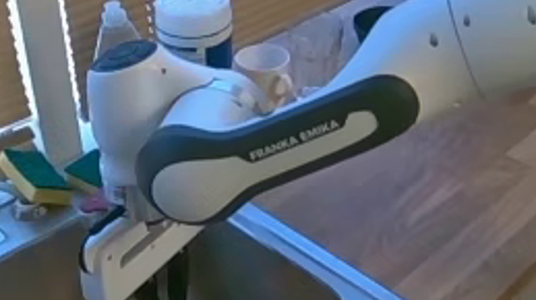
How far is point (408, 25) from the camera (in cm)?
71.4
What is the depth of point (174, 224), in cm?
92.1
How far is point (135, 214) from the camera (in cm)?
85.7
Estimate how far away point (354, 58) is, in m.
0.722
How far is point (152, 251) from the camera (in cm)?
89.6
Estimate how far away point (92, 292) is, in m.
0.854
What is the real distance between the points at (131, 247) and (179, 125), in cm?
18.9
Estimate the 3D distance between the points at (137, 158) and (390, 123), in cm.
26.8
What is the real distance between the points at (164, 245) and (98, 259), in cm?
9.7
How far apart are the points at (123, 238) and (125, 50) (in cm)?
19.4
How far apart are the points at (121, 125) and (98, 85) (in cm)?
4.4
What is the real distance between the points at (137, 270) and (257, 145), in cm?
25.8
